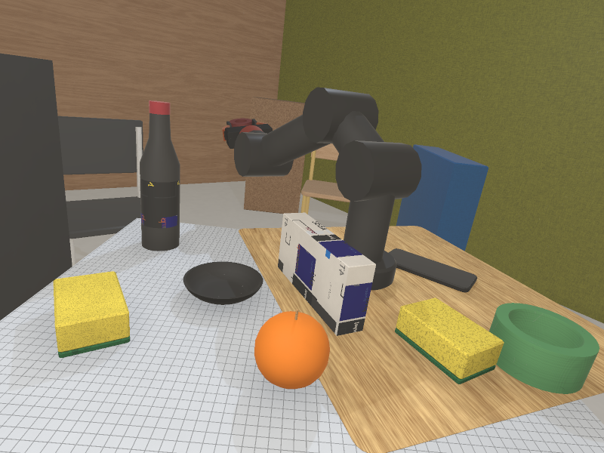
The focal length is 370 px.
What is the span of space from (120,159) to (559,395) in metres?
1.923

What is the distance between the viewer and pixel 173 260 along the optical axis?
58.3cm

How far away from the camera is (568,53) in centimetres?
218.8

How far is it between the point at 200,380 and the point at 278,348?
9.0 cm

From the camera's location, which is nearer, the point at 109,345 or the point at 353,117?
the point at 109,345

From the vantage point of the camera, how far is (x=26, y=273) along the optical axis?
0.646 meters

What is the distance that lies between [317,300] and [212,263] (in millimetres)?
164

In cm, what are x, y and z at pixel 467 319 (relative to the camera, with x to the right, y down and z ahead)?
(19.7, 11.1, 44.2)

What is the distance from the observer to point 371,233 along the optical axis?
55.4cm

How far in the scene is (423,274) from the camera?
2.054 feet

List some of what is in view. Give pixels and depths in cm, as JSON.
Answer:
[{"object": "phone", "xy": [434, 270], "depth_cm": 64.3}, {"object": "sponge", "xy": [90, 313], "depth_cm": 37.0}, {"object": "bowl", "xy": [223, 282], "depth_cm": 52.7}, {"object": "bottle", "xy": [159, 183], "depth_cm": 57.0}]

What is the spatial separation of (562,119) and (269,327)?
8.521 ft

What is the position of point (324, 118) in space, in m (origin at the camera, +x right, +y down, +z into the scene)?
(0.035, -0.167, 0.580)

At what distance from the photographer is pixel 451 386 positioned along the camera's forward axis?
387mm

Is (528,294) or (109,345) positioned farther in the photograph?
(528,294)

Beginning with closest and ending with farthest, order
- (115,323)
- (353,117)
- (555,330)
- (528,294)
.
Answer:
(115,323), (555,330), (353,117), (528,294)

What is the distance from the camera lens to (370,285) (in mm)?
440

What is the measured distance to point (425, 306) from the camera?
0.461 m
